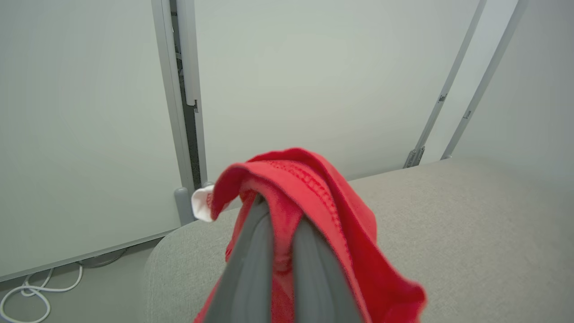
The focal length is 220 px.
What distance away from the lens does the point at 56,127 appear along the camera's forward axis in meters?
0.420

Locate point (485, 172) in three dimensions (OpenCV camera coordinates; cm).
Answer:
(64.5, 4.0, 67.6)

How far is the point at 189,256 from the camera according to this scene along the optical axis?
0.343 m

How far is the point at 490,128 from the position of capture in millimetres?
849

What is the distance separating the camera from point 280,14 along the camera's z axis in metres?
0.503

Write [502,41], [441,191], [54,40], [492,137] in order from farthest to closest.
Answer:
[492,137], [502,41], [441,191], [54,40]

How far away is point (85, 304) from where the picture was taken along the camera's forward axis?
0.557 meters

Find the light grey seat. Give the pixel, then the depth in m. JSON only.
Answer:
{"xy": [448, 224], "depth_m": 0.432}

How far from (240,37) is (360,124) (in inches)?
21.36

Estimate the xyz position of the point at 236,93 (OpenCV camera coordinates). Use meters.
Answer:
(-0.123, -0.171, 0.560)

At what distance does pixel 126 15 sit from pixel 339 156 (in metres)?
0.762

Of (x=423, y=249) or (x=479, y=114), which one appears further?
(x=479, y=114)

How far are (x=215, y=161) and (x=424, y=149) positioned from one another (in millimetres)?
1084

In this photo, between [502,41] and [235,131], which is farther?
[502,41]

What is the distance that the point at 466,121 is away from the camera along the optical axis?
0.947 metres

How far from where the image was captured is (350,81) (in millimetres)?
703

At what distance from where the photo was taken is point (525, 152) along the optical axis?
74.8 cm

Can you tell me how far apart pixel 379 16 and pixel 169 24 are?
56.0 cm
